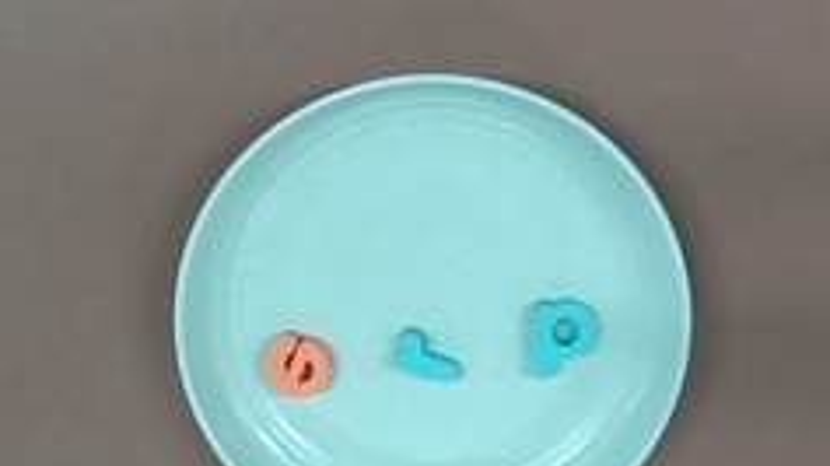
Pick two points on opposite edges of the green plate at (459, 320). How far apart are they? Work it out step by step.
True size: about 19.9 cm
Endpoints: (173, 320), (691, 320)
Size in pixels = 691 - 173 = 518 px
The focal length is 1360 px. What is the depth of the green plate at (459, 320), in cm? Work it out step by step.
Depth = focal length * true size / size in pixels = 1360 * 19.9 / 518 = 52.2 cm
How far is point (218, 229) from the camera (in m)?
0.515
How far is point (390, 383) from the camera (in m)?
0.548
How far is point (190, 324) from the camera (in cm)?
51.8
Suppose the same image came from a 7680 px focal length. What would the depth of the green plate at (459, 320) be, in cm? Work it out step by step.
Depth = focal length * true size / size in pixels = 7680 * 19.9 / 518 = 295.0 cm
